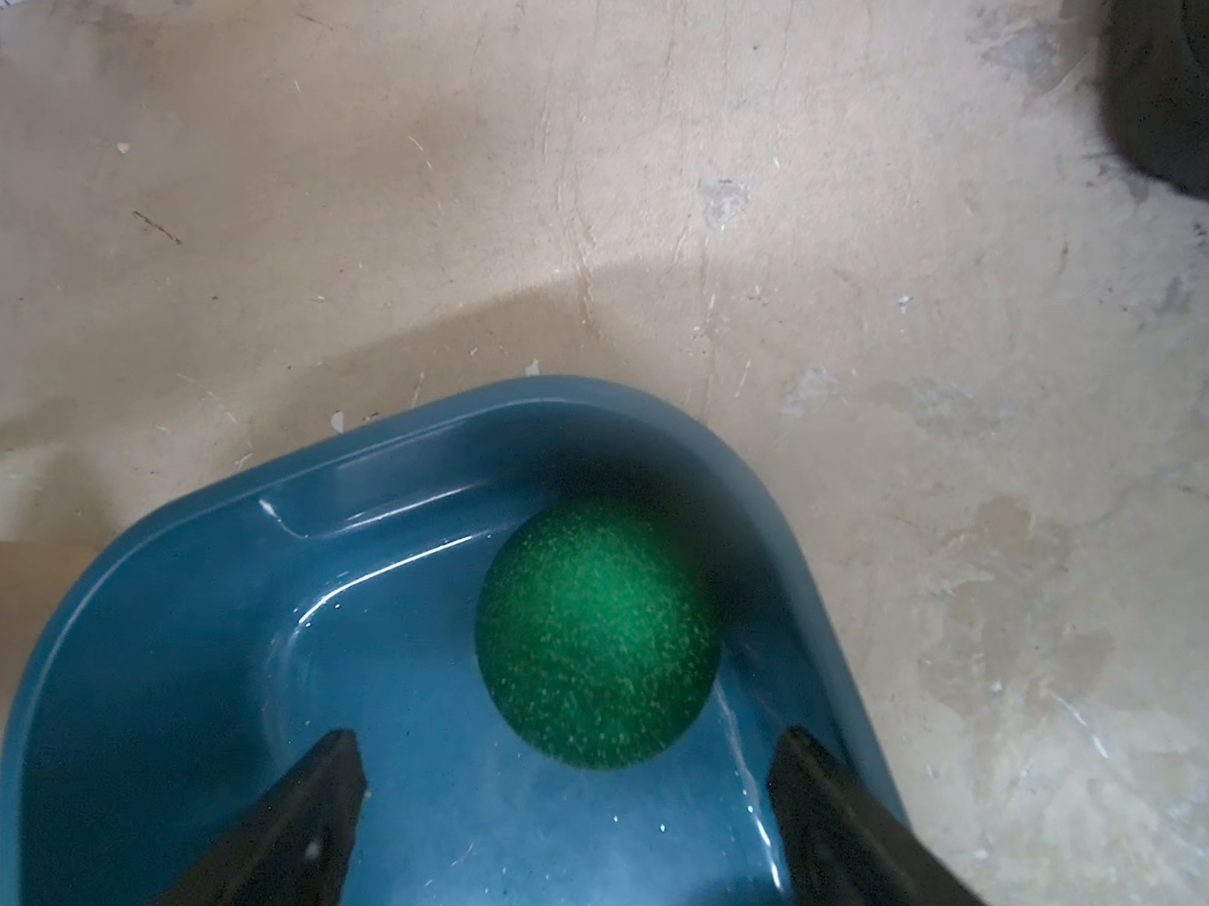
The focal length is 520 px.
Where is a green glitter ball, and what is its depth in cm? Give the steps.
Location: (599, 632)
Opposite edges: (495, 703), (691, 570)
Size in the image = √((691 - 495)² + (703 - 570)²) = 237 px
True size ≈ 5.2 cm
Distance = focal length × true size / size in the image = 520 × 5.2 / 237 = 11.4 cm
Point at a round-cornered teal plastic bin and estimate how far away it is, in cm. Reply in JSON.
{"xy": [268, 619], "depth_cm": 15.8}
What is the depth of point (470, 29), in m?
0.213
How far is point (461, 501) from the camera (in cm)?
15.5
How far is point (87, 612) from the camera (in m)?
0.111
